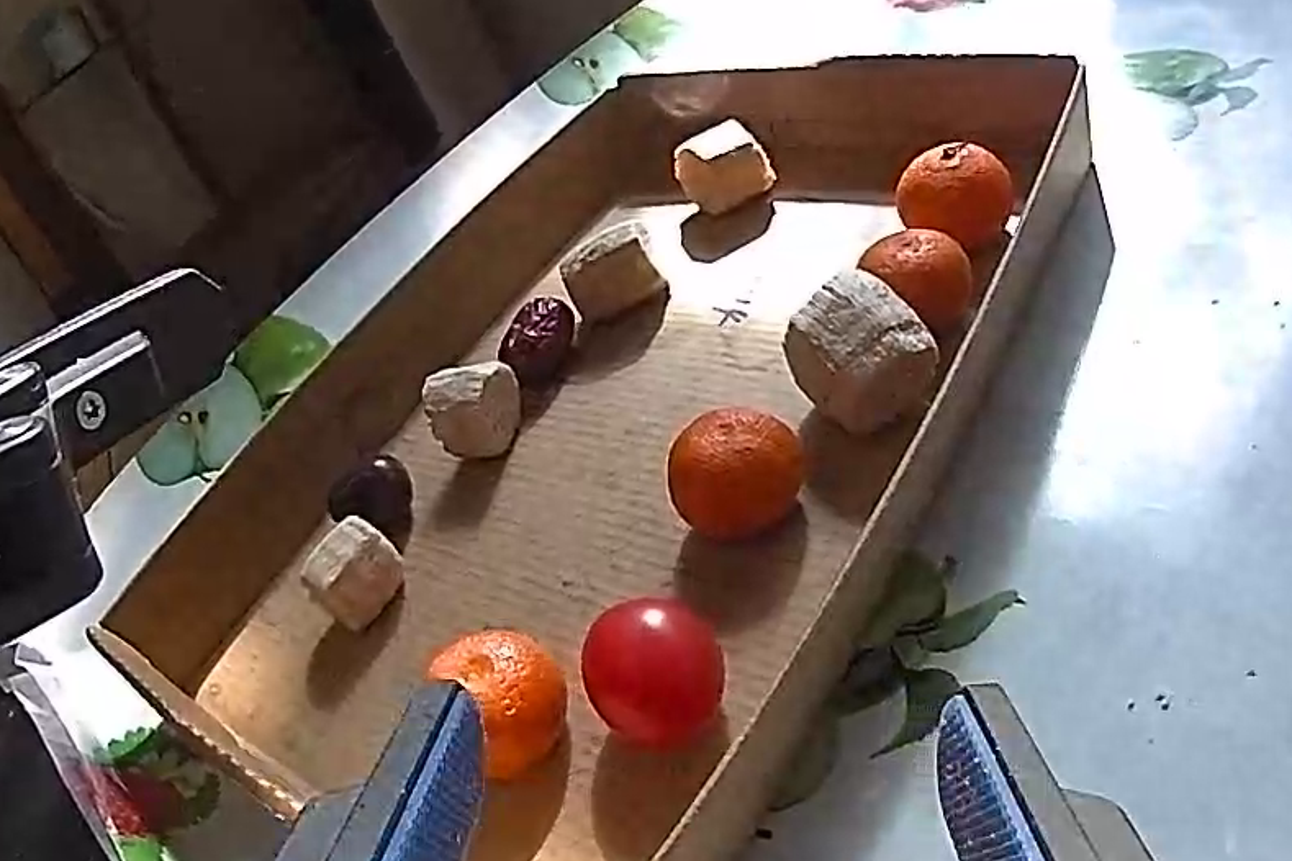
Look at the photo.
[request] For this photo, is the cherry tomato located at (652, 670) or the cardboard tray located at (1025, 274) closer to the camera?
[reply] the cherry tomato
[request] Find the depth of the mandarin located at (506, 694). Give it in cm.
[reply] approximately 20.5 cm
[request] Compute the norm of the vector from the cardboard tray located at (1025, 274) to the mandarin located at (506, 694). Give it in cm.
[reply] approximately 16.9 cm
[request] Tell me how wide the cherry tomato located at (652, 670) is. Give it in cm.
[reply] approximately 3.0 cm
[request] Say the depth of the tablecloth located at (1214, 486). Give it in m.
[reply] approximately 0.208 m
